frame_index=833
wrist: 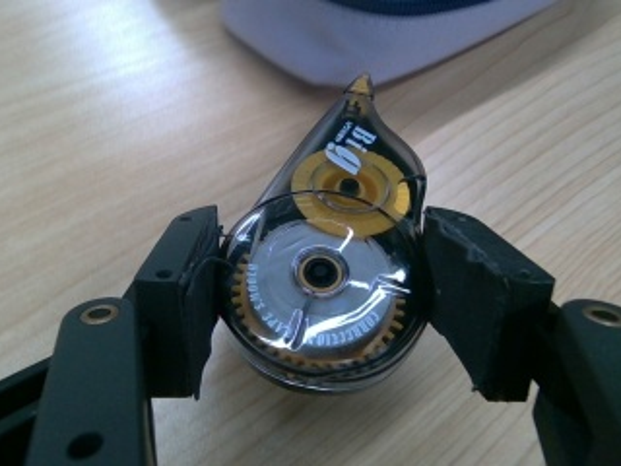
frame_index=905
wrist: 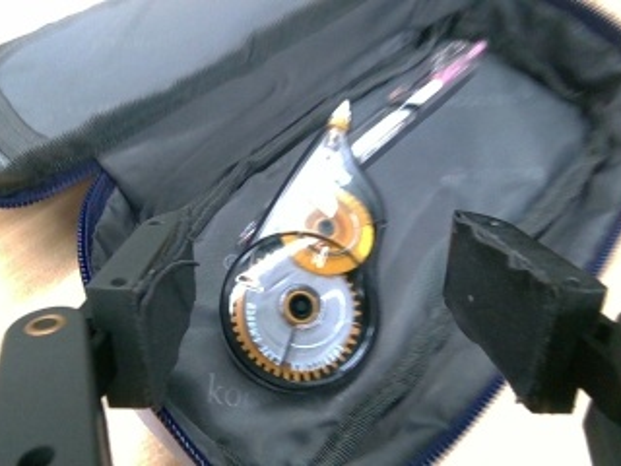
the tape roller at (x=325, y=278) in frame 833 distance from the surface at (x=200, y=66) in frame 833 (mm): 138
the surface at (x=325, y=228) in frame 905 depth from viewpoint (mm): 140
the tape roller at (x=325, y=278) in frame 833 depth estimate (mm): 86
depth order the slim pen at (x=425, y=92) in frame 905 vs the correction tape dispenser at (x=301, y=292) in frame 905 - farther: slim pen
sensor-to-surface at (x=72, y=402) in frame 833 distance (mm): 50
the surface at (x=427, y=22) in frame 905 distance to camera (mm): 197
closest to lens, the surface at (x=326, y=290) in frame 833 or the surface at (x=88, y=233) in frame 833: surface at (x=326, y=290) in frame 833
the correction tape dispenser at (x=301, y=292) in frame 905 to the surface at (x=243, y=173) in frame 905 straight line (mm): 55
